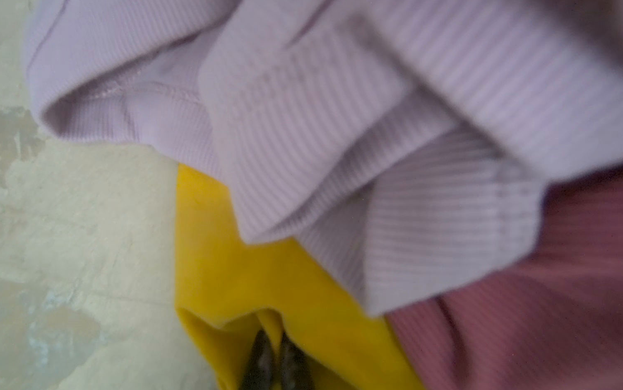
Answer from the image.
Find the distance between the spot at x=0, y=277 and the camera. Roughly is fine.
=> 10 centimetres
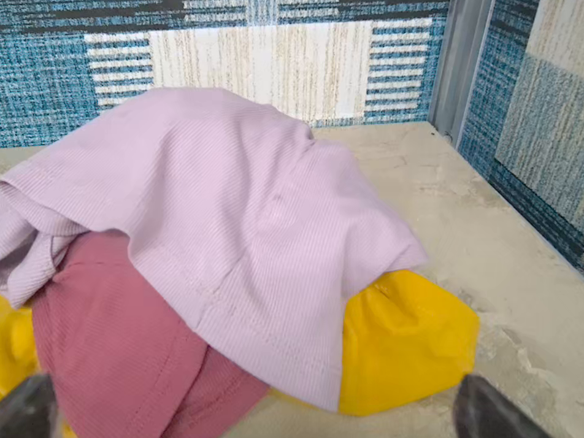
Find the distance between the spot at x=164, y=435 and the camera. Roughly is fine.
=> 20 centimetres
